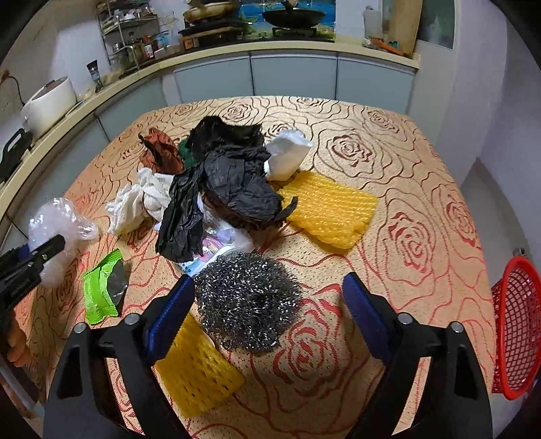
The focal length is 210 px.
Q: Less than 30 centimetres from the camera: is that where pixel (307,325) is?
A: yes
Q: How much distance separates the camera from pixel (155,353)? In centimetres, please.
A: 6.0 centimetres
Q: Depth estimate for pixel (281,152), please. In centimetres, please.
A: 15.2 centimetres
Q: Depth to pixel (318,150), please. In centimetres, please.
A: 24.2 centimetres
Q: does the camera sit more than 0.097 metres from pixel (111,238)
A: yes
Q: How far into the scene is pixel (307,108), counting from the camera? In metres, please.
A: 0.329 metres
